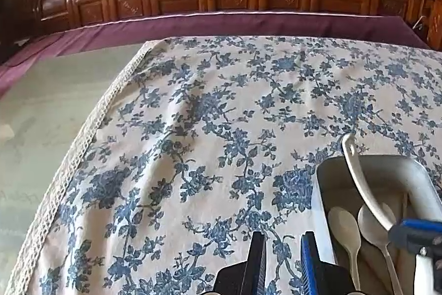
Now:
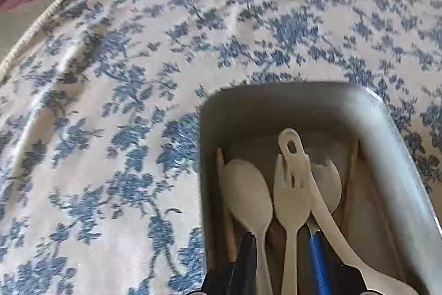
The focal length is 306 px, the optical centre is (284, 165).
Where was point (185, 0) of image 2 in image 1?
[264, 73]
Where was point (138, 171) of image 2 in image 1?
[259, 209]
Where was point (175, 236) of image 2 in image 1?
[292, 253]
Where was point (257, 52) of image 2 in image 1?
[332, 126]
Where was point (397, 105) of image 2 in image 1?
[431, 168]
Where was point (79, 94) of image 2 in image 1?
[192, 146]
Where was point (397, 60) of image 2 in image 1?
[431, 132]
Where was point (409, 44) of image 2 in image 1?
[440, 117]
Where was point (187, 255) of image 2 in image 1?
[301, 265]
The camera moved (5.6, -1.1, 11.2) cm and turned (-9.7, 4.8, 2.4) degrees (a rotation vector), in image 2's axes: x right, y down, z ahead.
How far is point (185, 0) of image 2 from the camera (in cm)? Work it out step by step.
In image 1: (264, 73)
Lens distortion: too large to triangulate
Depth by eye ≈ 38.2 cm
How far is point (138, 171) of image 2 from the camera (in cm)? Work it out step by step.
In image 1: (259, 209)
Lens distortion: too large to triangulate
Depth by eye ≈ 21.2 cm
